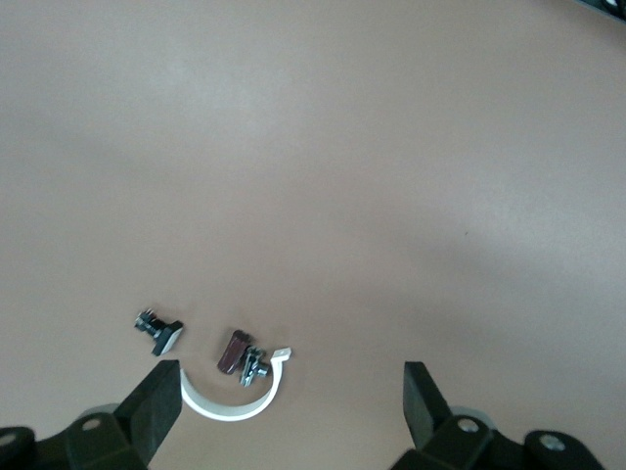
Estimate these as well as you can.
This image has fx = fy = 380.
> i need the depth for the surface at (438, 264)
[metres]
Around 0.537 m.
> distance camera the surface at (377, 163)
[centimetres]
That's 51.3 cm.
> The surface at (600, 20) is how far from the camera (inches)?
I'd say 18.3 in.
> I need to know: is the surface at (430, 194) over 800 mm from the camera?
no
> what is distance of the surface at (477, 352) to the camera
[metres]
About 0.561 m from the camera.
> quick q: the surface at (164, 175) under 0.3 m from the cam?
no
